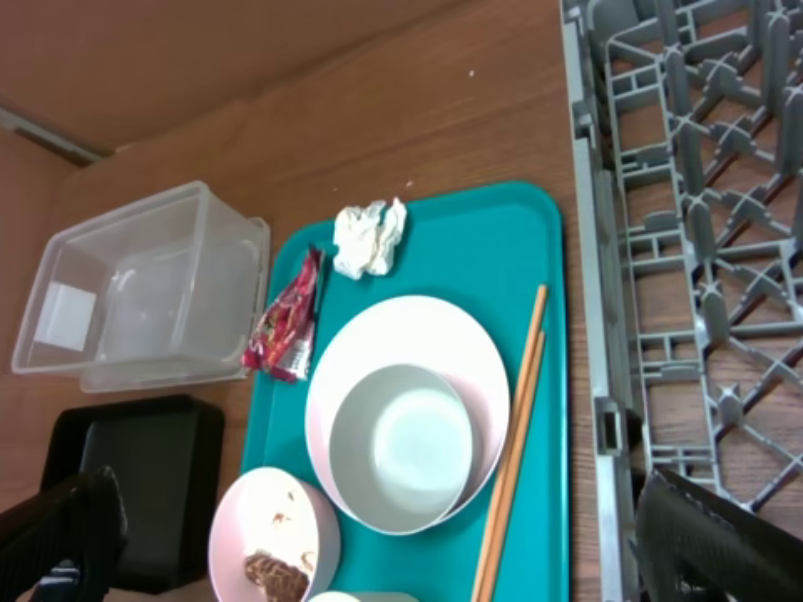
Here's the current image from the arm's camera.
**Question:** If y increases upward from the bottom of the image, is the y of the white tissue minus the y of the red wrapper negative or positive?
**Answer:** Positive

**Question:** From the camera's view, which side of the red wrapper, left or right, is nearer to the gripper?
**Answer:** Right

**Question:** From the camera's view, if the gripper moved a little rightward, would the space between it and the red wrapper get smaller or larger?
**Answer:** Larger

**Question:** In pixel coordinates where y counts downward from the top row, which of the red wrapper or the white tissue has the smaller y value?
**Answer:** The white tissue

